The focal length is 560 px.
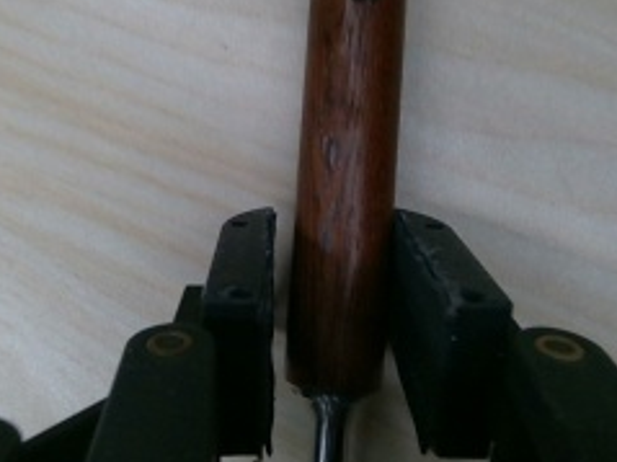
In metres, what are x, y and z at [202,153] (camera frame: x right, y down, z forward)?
(-0.022, -0.016, 0.116)

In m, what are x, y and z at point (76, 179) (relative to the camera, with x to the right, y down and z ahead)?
(-0.049, -0.011, 0.115)

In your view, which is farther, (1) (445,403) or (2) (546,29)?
(2) (546,29)

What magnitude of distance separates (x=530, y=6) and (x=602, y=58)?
0.059ft

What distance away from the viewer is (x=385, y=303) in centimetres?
8.7

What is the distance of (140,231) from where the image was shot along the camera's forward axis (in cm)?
11.5

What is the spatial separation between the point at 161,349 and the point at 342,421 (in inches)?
1.29

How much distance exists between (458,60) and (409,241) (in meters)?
0.053

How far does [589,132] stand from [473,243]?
0.106ft

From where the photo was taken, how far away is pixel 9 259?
0.376 ft

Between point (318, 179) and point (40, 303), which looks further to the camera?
point (40, 303)

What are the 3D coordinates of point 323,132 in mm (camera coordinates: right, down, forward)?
(2, -15, 83)

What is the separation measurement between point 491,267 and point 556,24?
0.052 meters

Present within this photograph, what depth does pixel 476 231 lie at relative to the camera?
0.115 metres

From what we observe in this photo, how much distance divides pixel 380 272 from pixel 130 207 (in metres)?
0.058

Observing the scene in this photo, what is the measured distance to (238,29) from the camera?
0.383ft

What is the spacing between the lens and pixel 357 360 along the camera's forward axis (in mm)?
84

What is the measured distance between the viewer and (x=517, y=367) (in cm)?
6.5

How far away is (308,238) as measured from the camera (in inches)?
3.33

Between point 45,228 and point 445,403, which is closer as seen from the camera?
point 445,403

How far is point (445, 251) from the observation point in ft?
0.254
